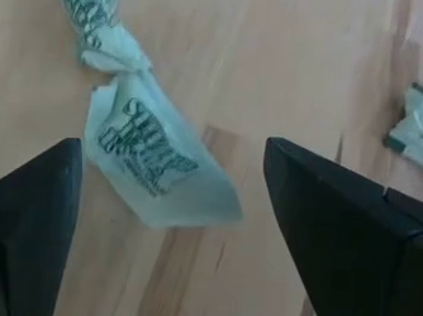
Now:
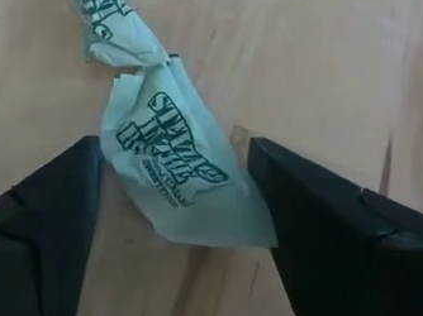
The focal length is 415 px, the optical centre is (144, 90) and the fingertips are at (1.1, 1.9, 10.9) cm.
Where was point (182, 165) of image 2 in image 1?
[158, 160]
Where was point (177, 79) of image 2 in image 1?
[149, 87]
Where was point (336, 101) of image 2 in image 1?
[296, 105]
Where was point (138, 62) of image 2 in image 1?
[123, 67]
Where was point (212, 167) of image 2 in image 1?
[183, 158]
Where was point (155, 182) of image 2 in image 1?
[136, 177]
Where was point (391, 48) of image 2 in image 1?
[345, 60]
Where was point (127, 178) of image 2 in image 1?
[111, 176]
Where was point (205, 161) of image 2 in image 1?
[177, 154]
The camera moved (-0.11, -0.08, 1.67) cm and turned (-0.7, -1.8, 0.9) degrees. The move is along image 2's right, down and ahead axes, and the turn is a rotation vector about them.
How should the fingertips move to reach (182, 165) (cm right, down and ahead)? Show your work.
Match in image 1: (158, 160)
Lens distortion: small
Without the rotation = (158, 160) rotated by (0.7, 1.8, -0.9) degrees = (172, 155)
Shift in x = 172 − 182 = -10 px
Pixels from centre = 172 − 144 = 28 px
Depth = (focal length × move right − pixels from centre × move ahead) ÷ shift = (415 × (-0.11) − 28 × 1.67) ÷ (-10) = (-45.65 − 46.76) ÷ (-10) = -92.41 ÷ (-10) = 9.2 cm
Right of the camera = (x − centre x) × depth ÷ focal length = (182 − 144) × 9.2 ÷ 415 = 0.8 cm
Down from the camera = (y − centre y) × depth ÷ focal length = (165 − 90) × 9.2 ÷ 415 = 1.7 cm
From the fingertips = (right, down, depth) − fingertips = (0.8, 1.7, 9.2) − (1.1, 1.9, 10.9) = (-0.3, -0.2, -1.7) cm
Between the fingers? yes
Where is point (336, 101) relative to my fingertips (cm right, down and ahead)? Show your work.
Match in image 1: (296, 105)
Lens distortion: small
Without the rotation = (296, 105) rotated by (0.7, 1.8, -0.9) degrees = (311, 98)
Shift in x = 311 − 336 = -25 px
Pixels from centre = 311 − 144 = 167 px
Depth = (focal length × move right − pixels from centre × move ahead) ÷ shift = (415 × (-0.11) − 167 × 1.67) ÷ (-25) = (-45.65 − 278.89) ÷ (-25) = -324.54 ÷ (-25) = 13.0 cm
Right of the camera = (x − centre x) × depth ÷ focal length = (336 − 144) × 13.0 ÷ 415 = 6.0 cm
Down from the camera = (y − centre y) × depth ÷ focal length = (101 − 90) × 13.0 ÷ 415 = 0.3 cm
From the fingertips = (right, down, depth) − fingertips = (6.0, 0.3, 13.0) − (1.1, 1.9, 10.9) = (4.9, -1.6, 2.1) cm
Between the fingers? no
